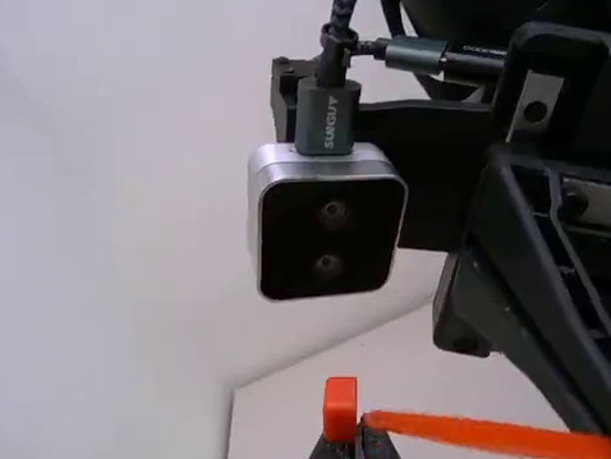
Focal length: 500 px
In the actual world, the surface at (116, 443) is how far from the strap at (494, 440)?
65.8 centimeters.

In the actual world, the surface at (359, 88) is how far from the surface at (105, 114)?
80.7 centimeters.

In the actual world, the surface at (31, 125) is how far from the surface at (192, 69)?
26.7 centimeters.

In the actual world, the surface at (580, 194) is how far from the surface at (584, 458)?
6.3 centimeters.

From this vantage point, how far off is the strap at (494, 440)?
7.9 centimeters.

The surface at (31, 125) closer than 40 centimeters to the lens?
No.

